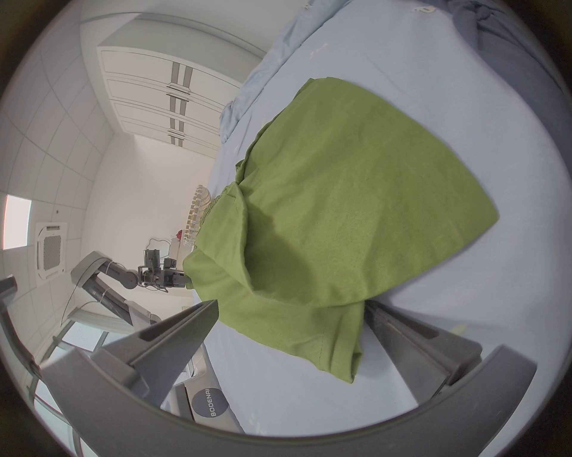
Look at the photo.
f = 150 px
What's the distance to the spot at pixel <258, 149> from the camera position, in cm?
Approx. 20.0 cm
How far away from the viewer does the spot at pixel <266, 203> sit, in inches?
Approx. 5.8 in
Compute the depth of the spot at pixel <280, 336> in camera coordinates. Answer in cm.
Approx. 10.3 cm
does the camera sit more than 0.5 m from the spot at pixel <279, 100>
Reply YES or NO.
NO
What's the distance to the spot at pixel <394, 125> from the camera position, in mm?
Approx. 74 mm
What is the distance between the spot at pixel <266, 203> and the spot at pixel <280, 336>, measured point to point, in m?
Approx. 0.116 m
